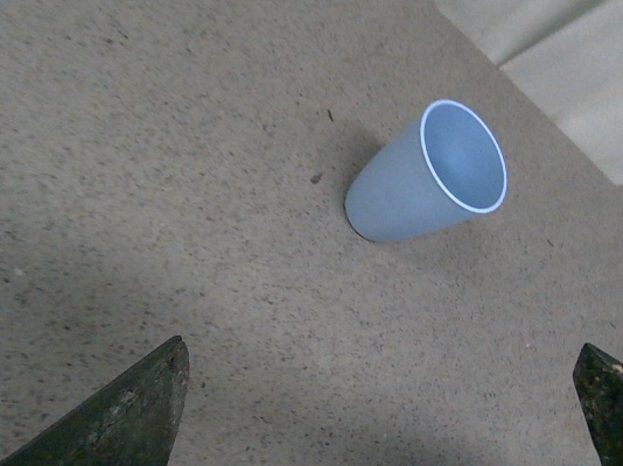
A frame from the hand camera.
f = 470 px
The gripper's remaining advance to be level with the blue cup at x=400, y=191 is 20.5 cm.
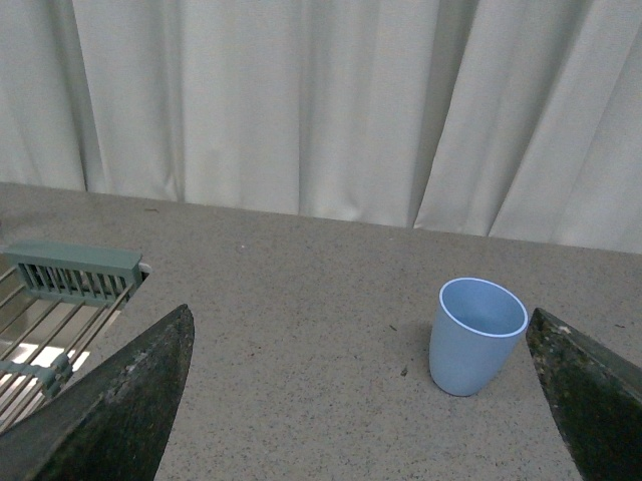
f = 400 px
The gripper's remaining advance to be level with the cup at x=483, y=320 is 23.5 cm.
